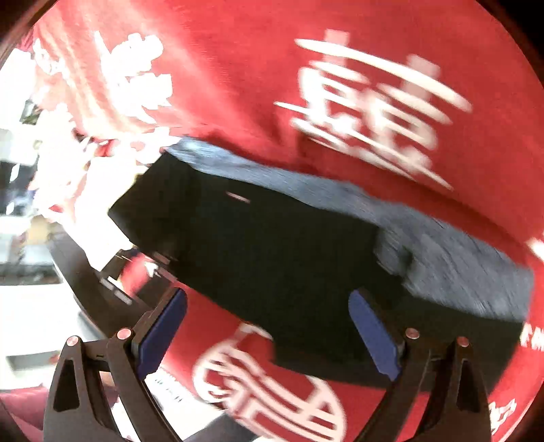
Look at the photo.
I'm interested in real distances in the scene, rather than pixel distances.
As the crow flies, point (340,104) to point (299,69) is 0.05 m.
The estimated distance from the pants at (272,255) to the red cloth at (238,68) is 0.21 m.
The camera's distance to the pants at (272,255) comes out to 0.23 m.
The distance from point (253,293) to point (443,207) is 0.24 m.
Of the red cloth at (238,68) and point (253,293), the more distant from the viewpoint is point (253,293).
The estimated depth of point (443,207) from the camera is 0.17 m.
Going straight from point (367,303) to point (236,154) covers 0.28 m.
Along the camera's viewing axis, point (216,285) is 0.25 m out.
